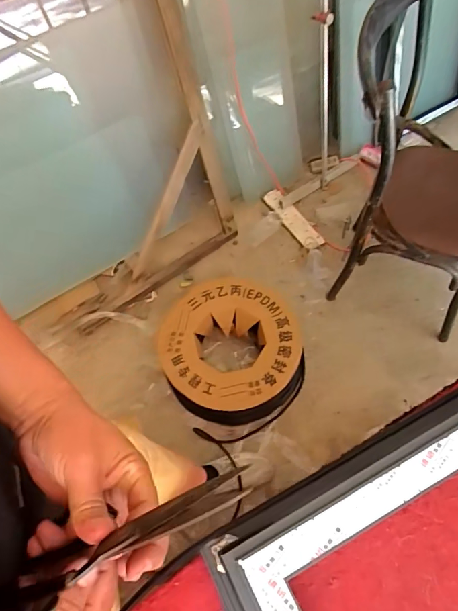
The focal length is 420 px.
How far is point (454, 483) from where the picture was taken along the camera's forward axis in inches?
19.25

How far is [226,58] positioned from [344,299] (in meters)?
0.902

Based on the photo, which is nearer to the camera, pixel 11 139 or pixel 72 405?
pixel 72 405

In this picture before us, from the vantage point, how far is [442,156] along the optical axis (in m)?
1.268

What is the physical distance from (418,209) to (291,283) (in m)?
0.517

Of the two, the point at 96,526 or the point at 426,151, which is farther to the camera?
the point at 426,151

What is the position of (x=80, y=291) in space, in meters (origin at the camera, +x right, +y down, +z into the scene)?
(-0.580, -0.054, 1.629)

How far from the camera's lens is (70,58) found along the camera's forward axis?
3.793 feet

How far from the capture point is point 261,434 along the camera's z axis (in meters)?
1.330

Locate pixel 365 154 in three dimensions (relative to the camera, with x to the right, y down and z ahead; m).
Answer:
(0.590, -0.651, 1.803)

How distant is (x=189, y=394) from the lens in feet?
4.231

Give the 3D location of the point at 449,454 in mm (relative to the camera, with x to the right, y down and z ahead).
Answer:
(237, 161, 449)

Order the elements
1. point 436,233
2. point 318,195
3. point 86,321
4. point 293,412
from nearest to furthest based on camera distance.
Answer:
point 436,233, point 293,412, point 86,321, point 318,195

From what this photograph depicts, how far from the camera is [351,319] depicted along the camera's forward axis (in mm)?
1521

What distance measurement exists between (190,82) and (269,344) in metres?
0.905

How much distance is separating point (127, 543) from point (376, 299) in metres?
1.443

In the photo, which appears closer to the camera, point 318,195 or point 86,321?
point 86,321

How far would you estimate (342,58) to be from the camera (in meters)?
1.637

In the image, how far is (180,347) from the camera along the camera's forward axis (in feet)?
4.399

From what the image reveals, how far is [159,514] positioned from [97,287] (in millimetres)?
1414

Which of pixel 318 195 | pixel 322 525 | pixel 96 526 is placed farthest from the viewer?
pixel 318 195

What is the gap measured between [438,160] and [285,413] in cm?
91.6

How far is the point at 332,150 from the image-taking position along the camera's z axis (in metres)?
1.893
